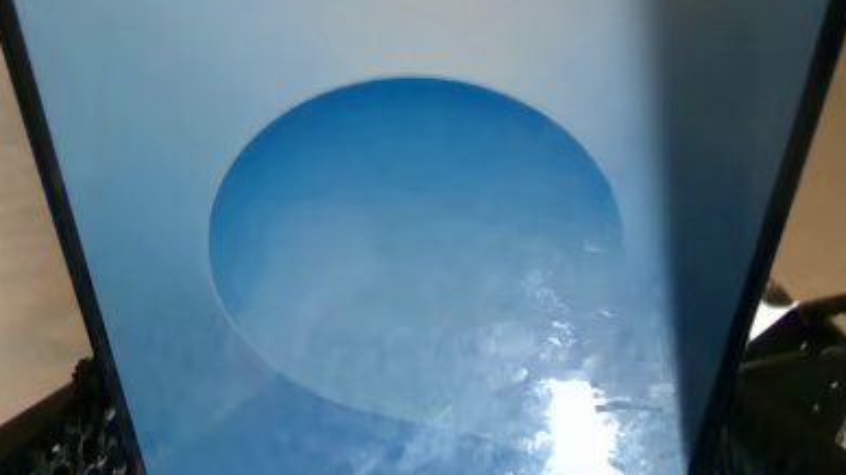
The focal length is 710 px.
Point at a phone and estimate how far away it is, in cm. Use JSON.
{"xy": [424, 9], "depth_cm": 6.1}
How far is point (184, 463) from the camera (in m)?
0.084
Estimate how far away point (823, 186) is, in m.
0.866
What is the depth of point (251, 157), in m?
0.067
